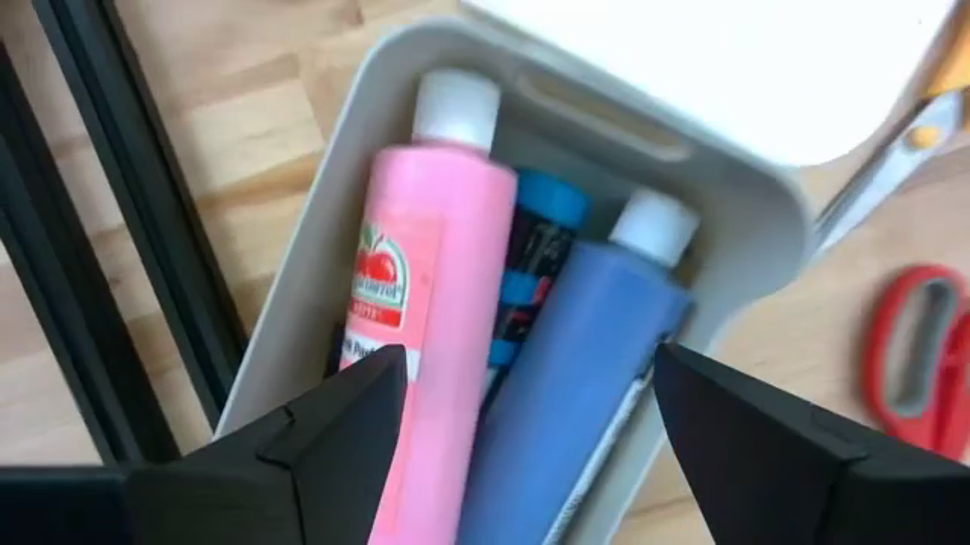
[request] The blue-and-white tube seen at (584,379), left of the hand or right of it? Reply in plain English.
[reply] In this image, the blue-and-white tube seen at (584,379) sits on the gripper's right.
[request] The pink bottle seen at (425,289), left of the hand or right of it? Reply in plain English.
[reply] In this image, the pink bottle seen at (425,289) sits on the gripper's left.
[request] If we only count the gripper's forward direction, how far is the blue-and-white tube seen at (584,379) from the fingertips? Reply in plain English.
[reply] Projected onto the approach axis, the distance from the fingertips to the blue-and-white tube seen at (584,379) comes to 5.3 cm.
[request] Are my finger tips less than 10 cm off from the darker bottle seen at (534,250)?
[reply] yep
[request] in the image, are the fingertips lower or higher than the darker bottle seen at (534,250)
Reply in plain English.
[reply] The fingertips are lower in the image.
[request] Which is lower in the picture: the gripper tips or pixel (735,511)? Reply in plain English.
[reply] Pixel (735,511) is lower in the picture.
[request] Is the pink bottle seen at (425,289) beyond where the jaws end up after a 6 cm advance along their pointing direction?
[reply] nope
